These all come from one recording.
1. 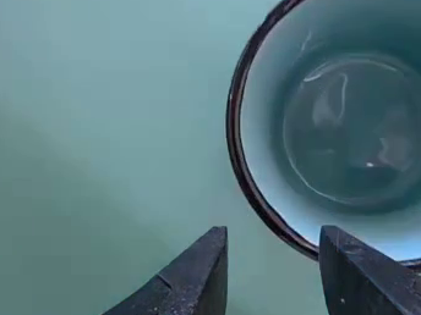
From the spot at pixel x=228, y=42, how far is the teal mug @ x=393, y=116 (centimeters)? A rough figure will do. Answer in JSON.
{"estimate_cm": 11}
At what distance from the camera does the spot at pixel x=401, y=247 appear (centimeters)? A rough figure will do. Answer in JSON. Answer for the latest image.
{"estimate_cm": 15}
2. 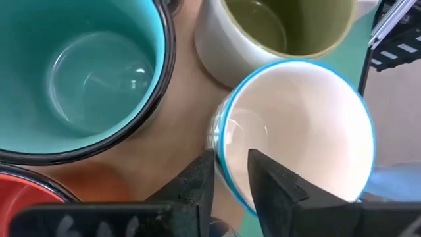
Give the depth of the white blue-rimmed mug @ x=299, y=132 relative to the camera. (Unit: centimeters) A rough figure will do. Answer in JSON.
{"estimate_cm": 16}
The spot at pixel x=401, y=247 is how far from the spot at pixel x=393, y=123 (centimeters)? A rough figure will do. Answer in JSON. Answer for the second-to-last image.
{"estimate_cm": 8}
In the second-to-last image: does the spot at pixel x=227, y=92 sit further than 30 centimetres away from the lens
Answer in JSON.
{"estimate": false}
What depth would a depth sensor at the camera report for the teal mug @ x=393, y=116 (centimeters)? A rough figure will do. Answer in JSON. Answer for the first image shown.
{"estimate_cm": 21}
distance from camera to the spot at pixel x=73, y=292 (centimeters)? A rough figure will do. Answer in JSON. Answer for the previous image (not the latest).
{"estimate_cm": 27}
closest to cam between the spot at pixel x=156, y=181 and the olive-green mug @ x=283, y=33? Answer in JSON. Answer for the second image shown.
{"estimate": "spot at pixel x=156, y=181"}
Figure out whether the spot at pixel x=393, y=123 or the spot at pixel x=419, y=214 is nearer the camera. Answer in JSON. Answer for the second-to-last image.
{"estimate": "spot at pixel x=419, y=214"}
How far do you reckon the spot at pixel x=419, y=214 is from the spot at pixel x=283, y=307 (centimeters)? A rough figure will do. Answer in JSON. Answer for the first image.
{"estimate_cm": 11}
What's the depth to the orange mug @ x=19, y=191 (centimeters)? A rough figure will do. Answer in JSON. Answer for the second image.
{"estimate_cm": 15}
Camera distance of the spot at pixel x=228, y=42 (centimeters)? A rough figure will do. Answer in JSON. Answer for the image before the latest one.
{"estimate_cm": 24}
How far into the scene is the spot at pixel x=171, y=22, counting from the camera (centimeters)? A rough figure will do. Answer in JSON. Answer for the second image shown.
{"estimate_cm": 11}
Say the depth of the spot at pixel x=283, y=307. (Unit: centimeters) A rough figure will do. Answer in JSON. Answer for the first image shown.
{"estimate_cm": 24}
